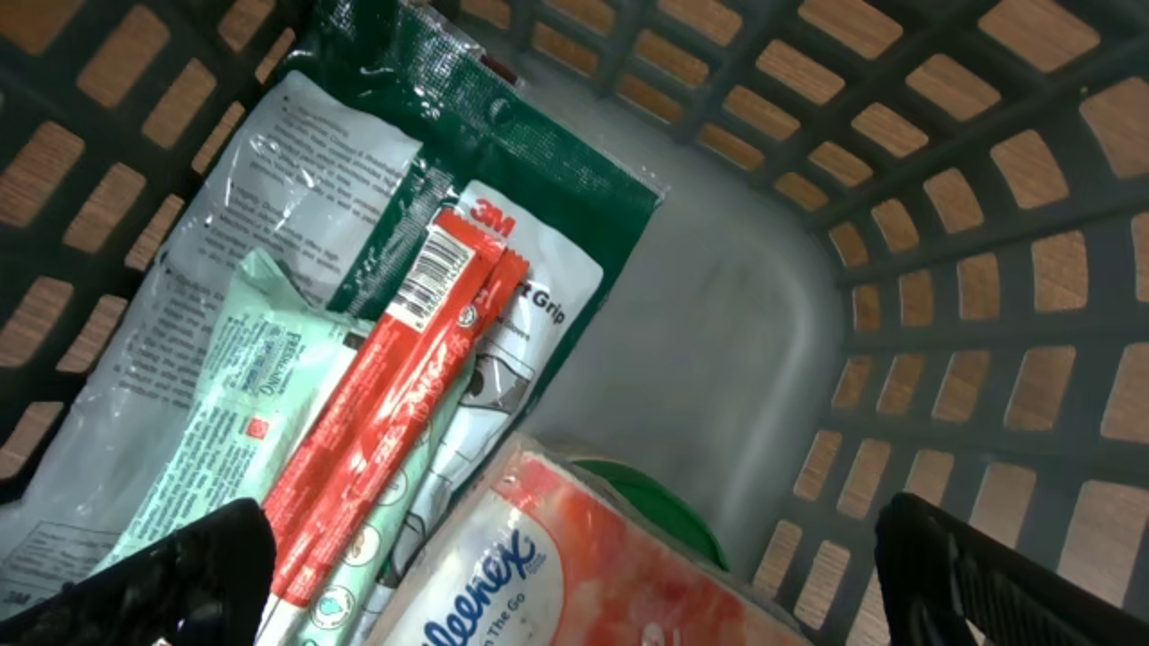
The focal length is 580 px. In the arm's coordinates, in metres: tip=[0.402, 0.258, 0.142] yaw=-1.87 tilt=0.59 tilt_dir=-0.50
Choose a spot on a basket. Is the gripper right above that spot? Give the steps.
Basket: pixel (868, 332)
Where the gripper would land: (561, 515)
Error right in the image ≈ 0.121 m
Error up in the image ≈ 0.046 m
Image right, in the arm's axes = (cos(yaw), sin(yaw)) = (cos(-1.87), sin(-1.87)) = (-0.295, -0.956)
Image up, in the arm's axes = (-sin(yaw), cos(yaw)) = (0.956, -0.295)
Move = error right * image right + error up * image up = 0.121 * (-0.295, -0.956) + 0.046 * (0.956, -0.295) = (0.008, -0.129) m
New position = tip + move = (0.402, 0.258) + (0.008, -0.129) = (0.410, 0.129) m
Length of the move = sqrt(0.008^2 + (-0.129)^2) = 0.129 m
Lined up (within 0.02 m)? 0.129 >= 0.02, so no
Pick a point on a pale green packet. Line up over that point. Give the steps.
Pale green packet: pixel (280, 350)
Where the gripper would land: (561, 515)
Error right in the image ≈ -0.075 m
Error up in the image ≈ 0.034 m
Image right, in the arm's axes = (cos(yaw), sin(yaw)) = (cos(-1.87), sin(-1.87)) = (-0.295, -0.956)
Image up, in the arm's axes = (-sin(yaw), cos(yaw)) = (0.956, -0.295)
Move = error right * image right + error up * image up = -0.075 * (-0.295, -0.956) + 0.034 * (0.956, -0.295) = (0.055, 0.062) m
New position = tip + move = (0.402, 0.258) + (0.055, 0.062) = (0.457, 0.320) m
Length of the move = sqrt(0.055^2 + 0.062^2) = 0.083 m
Lined up to begin with (within 0.02 m)? 0.083 >= 0.02, so no
